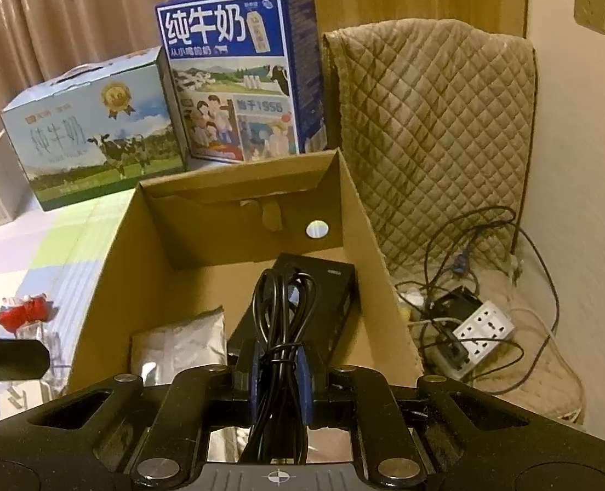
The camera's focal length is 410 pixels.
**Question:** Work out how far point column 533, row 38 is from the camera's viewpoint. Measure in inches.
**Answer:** 24.6 in

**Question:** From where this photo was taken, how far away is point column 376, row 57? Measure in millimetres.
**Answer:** 608 mm

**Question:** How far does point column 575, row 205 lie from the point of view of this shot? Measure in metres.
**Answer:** 0.628 m

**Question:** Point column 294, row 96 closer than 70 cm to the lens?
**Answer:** Yes

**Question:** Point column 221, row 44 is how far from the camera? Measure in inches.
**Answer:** 20.3 in

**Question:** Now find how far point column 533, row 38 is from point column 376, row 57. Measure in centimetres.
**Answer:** 34.0 cm

